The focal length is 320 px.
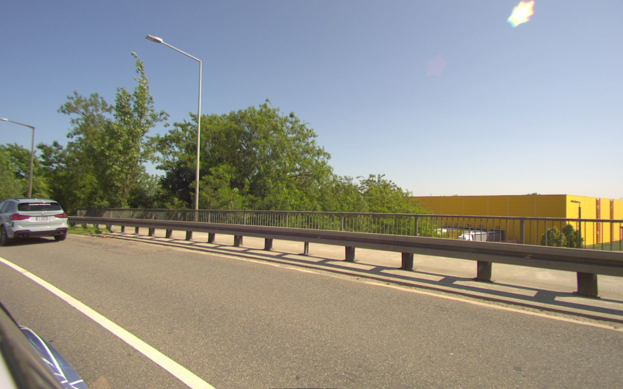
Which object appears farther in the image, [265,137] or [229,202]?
[265,137]

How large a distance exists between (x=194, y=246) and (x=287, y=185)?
1064 cm

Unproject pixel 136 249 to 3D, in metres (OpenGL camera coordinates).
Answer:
(-5.28, -1.70, -10.03)

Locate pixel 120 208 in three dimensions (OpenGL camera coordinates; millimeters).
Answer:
(-12515, -1014, -21797)

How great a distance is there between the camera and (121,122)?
69.3 ft

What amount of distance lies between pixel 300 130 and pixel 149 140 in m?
13.1

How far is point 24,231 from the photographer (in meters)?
10.4

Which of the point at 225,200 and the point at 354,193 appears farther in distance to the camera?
the point at 354,193

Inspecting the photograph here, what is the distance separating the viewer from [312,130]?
23.8m

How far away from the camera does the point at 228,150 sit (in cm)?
2237

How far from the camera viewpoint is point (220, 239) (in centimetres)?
1160

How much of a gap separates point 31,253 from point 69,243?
2227 millimetres

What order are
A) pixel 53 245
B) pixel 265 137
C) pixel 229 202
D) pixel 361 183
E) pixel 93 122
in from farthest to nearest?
pixel 361 183 > pixel 93 122 > pixel 265 137 > pixel 229 202 > pixel 53 245

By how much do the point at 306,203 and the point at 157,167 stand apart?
14419 mm

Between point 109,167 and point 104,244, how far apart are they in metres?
11.5

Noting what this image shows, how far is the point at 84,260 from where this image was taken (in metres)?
8.31

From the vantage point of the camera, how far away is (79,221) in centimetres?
1163

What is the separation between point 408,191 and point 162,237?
2793 cm

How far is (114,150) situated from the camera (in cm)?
2050

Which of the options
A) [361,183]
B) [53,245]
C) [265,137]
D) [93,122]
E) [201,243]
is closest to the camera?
[201,243]

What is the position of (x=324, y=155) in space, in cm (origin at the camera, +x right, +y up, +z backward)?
(135, 273, -2385)

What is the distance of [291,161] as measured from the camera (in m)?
19.5

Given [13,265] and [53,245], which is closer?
[13,265]
